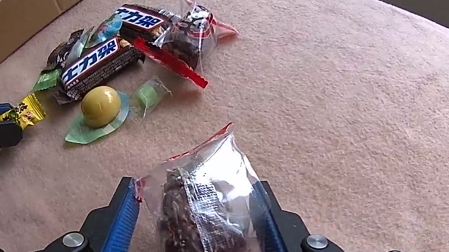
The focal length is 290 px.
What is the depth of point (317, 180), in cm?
14.3
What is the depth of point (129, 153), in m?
0.172
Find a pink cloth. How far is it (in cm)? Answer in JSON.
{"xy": [380, 127], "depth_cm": 15.3}
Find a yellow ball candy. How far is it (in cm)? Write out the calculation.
Pixel: (101, 104)
Endpoints: (81, 111), (120, 101)
Span in the image = sqrt((120 - 81)^2 + (111 - 101)^2) = 40 px
True span: about 2.7 cm
Distance = focal length * true span / span in the image = 290 * 2.7 / 40 = 19.6 cm
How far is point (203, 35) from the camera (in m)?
0.189
